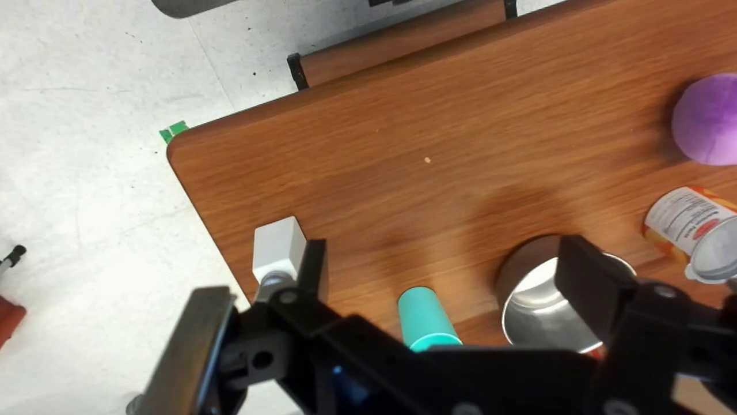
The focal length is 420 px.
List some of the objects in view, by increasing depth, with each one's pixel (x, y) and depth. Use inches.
1. purple ball: [704, 121]; 11.5 in
2. white box: [280, 245]; 12.6 in
3. tin can: [694, 226]; 12.8 in
4. teal cup: [425, 324]; 13.9 in
5. metal bowl: [535, 313]; 16.1 in

